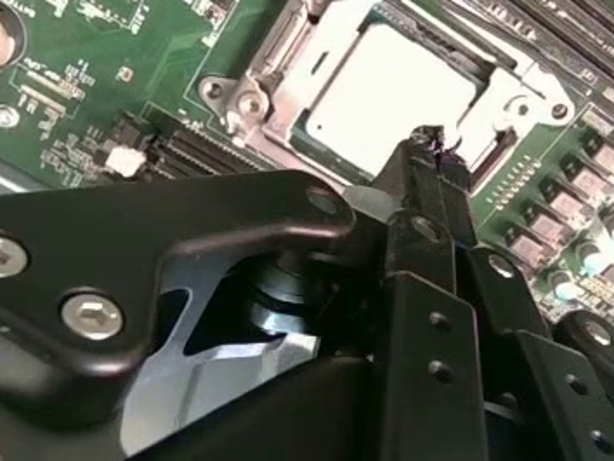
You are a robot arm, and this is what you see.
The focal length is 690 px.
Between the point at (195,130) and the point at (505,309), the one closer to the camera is the point at (505,309).
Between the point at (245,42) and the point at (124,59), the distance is 3.9 cm.
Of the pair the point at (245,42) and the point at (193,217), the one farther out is the point at (245,42).
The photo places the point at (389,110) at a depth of 20.9 cm.
